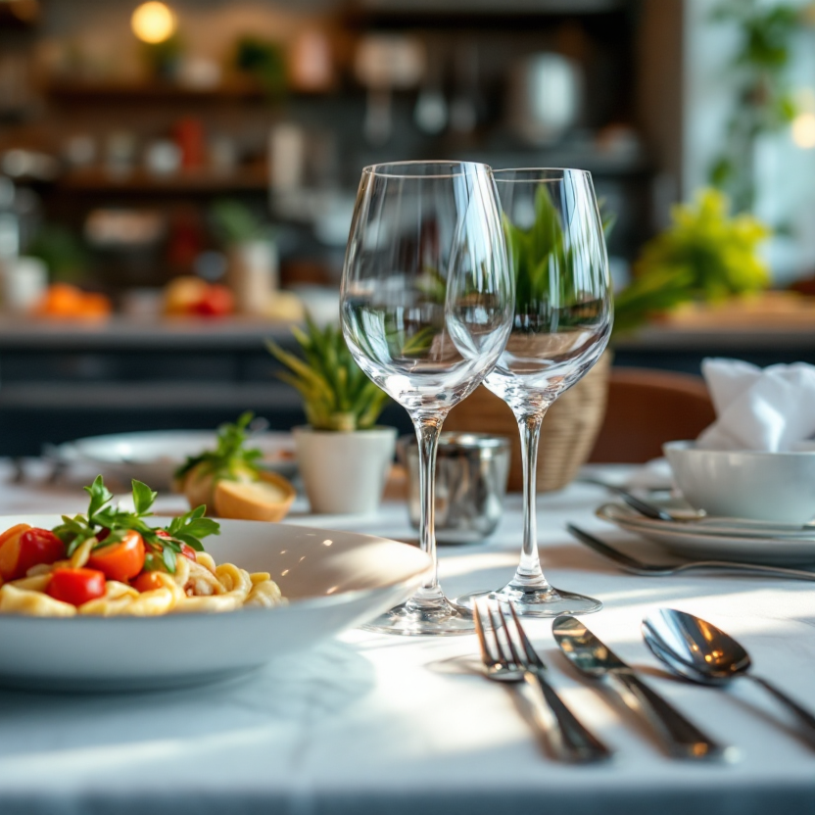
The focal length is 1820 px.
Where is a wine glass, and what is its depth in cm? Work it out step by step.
Pixel: (427, 318)
Edges: (423, 633), (427, 161)
Size in pixels = √((427 - 423)² + (633 - 161)²) = 472 px
Actual size ≈ 23.0 cm
Distance = focal length × actual size / size in pixels = 1820 × 23.0 / 472 = 88.7 cm
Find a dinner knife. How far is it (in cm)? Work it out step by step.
Pixel: (634, 692)
Edges: (554, 622), (721, 758)
Size in pixels = √((721 - 554)² + (758 - 622)²) = 215 px
Actual size ≈ 9.1 cm
Distance = focal length × actual size / size in pixels = 1820 × 9.1 / 215 = 77.0 cm
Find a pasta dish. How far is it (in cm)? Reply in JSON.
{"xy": [96, 570], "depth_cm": 79.4}
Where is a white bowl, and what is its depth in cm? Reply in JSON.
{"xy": [94, 644], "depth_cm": 71.0}
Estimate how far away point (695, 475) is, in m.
1.123
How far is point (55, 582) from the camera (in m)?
0.782
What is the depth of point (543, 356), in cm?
94.4
